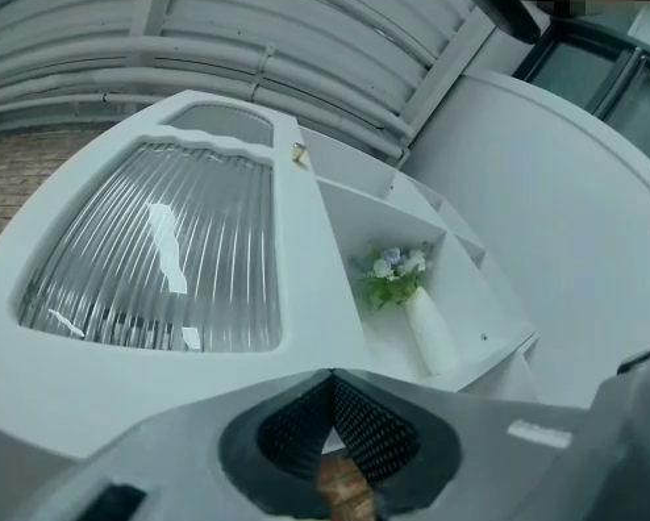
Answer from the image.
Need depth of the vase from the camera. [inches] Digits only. 14.6
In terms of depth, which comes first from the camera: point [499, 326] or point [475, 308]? point [499, 326]
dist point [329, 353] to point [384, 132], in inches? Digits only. 58.7
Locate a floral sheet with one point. not in view
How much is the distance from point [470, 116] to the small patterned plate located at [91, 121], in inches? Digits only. small patterned plate not found
